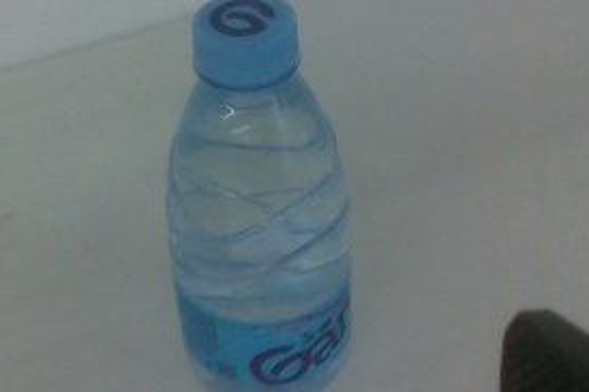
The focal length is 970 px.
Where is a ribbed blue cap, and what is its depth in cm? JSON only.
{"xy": [243, 20], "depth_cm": 29.1}
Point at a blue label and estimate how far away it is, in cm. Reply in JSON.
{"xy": [253, 352], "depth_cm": 34.6}
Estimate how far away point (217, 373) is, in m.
0.365
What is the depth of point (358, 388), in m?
0.384
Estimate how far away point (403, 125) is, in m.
0.516
